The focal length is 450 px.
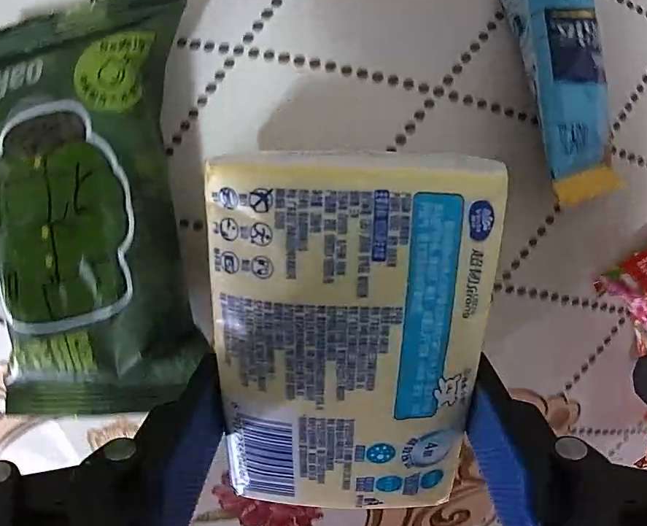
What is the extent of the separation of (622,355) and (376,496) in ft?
0.289

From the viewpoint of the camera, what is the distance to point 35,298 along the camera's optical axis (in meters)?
0.111

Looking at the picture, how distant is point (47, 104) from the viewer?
96 millimetres

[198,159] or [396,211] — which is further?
[198,159]

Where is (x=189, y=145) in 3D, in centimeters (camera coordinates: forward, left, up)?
(10.1, 3.2, 2.8)

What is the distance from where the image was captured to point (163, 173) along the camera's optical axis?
4.12 inches

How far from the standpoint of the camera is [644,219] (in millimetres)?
105

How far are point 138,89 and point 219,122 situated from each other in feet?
0.077

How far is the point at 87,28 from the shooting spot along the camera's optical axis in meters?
0.091

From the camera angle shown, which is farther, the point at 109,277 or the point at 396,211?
the point at 109,277

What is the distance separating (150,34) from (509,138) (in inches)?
3.63

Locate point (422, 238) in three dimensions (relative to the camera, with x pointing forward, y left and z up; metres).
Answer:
(0.082, -0.019, 0.005)

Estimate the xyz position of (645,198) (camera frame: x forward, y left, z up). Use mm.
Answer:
(103, -92, 18)

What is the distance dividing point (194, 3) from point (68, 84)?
0.039 m

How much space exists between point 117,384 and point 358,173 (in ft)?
0.306

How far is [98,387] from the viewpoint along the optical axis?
11.8cm

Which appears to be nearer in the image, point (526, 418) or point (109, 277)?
point (526, 418)

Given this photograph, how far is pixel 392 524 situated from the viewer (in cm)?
13.7

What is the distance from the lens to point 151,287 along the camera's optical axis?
112 mm

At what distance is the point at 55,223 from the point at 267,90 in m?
0.067

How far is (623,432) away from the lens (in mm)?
128
